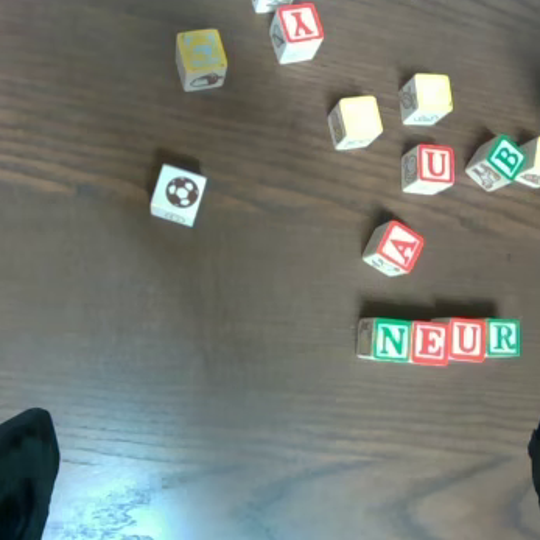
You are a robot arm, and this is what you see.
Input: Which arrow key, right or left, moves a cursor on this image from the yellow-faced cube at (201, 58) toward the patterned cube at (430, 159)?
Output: Right.
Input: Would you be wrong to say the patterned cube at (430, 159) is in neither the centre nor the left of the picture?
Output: No.
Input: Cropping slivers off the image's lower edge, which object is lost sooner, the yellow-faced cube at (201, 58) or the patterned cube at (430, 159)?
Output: The patterned cube.
